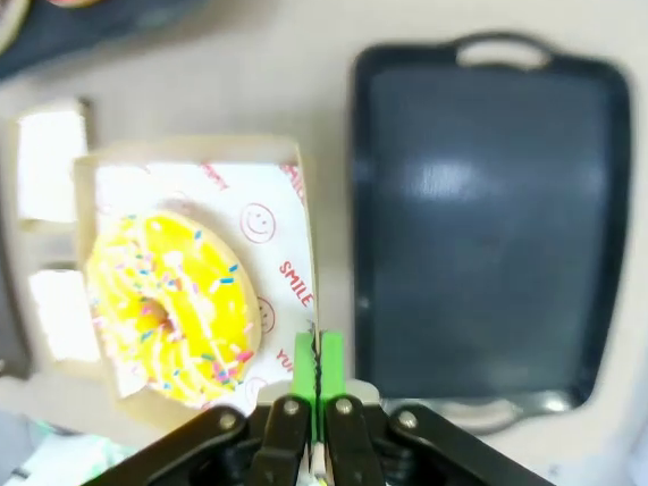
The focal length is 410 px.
what is distance of the surface at (x=615, y=396) to the camera 0.415 metres
Which is the more distant of the surface at (x=409, y=450) and the surface at (x=498, y=92)? the surface at (x=498, y=92)
In this picture, how far from the camera is the surface at (x=301, y=380)? 0.119 metres
If you stretched a string from the surface at (x=498, y=92) straight to the surface at (x=301, y=380), how long would it be? 0.340 metres
How far is the surface at (x=302, y=131) from where the picture was taken? 0.384 metres
How far off is the surface at (x=543, y=232) from whoever took this picture? 0.374 metres
